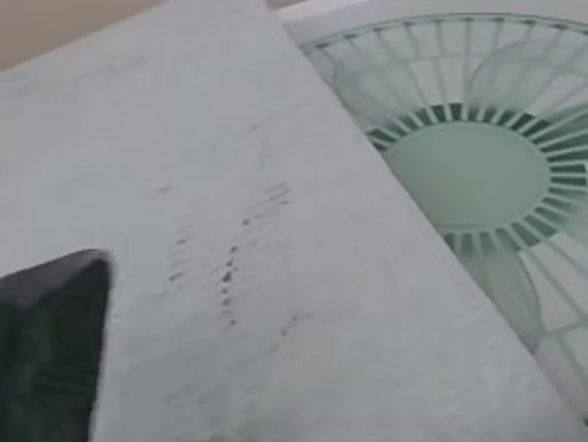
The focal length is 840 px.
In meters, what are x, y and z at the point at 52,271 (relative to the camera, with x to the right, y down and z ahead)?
(-0.026, 0.005, 0.089)

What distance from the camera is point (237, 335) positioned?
0.130 metres

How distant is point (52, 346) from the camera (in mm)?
79

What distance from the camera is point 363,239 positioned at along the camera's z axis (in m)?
0.141

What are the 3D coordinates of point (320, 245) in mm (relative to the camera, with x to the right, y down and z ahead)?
(4, 4, 142)

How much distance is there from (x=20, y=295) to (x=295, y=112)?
0.103 metres

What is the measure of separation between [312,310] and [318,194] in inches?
1.14

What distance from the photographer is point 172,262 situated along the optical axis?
14.6cm

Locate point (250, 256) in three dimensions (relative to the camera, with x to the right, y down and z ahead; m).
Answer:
(-0.008, 0.006, 0.143)

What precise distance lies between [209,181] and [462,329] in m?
0.062

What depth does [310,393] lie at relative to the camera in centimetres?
11.9

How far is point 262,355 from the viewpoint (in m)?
0.126

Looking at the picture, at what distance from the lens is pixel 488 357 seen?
0.118m

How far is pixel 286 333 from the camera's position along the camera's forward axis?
128mm

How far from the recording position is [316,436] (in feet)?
0.373
